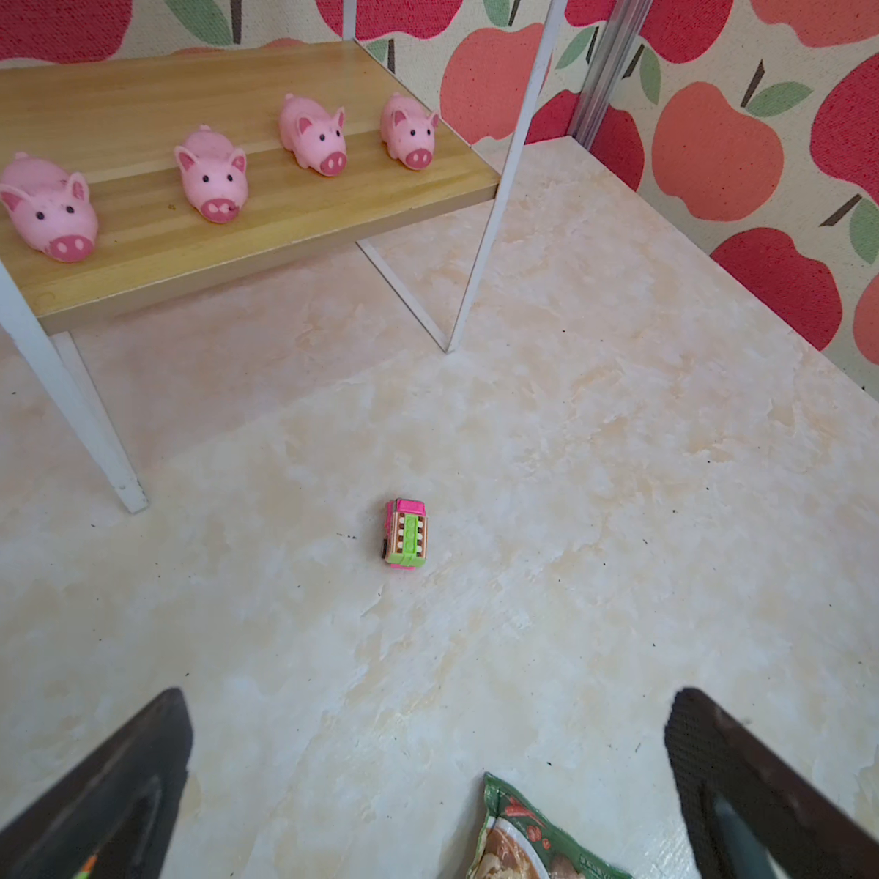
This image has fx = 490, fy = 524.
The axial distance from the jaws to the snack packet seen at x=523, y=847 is 81 millimetres.
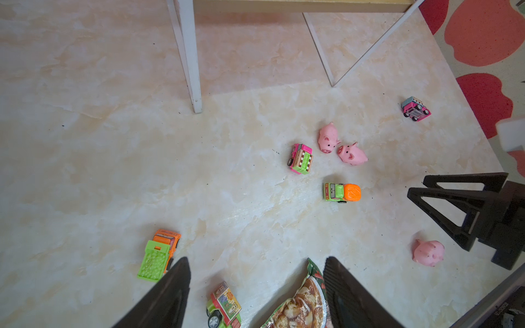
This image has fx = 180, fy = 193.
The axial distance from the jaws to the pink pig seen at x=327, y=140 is 238 millimetres.
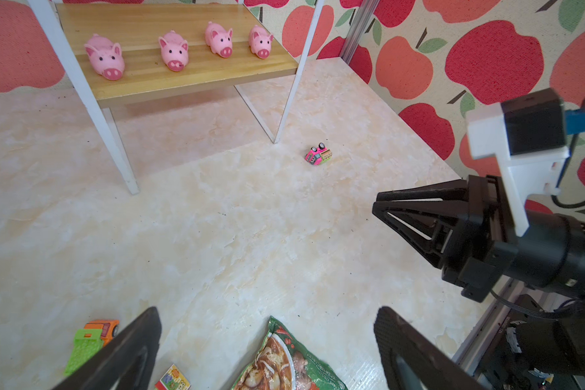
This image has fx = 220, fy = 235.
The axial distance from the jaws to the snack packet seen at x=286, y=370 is 88 millimetres.
